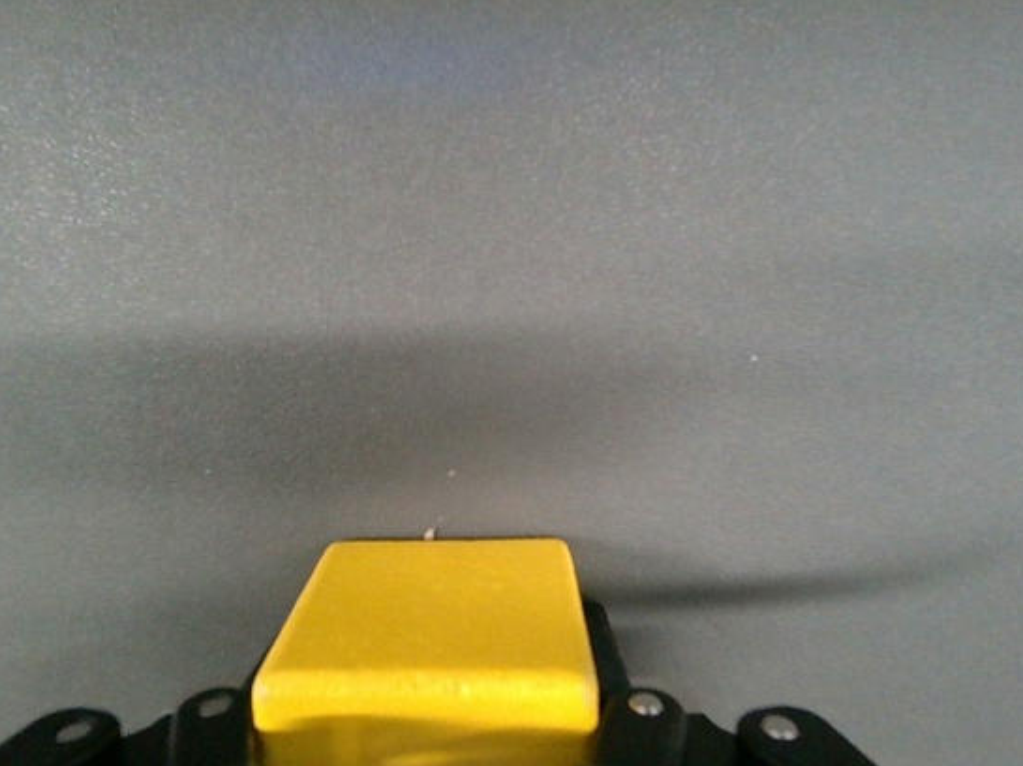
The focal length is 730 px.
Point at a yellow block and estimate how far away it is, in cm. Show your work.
Pixel: (425, 691)
Edges: (254, 689), (595, 689)
Size in the image = 595 - 254 = 341 px
Actual size ≈ 4.7 cm
Depth = focal length × actual size / size in the image = 730 × 4.7 / 341 = 10.1 cm
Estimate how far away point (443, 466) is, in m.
0.15
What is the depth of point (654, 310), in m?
0.14
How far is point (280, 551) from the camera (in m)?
0.15
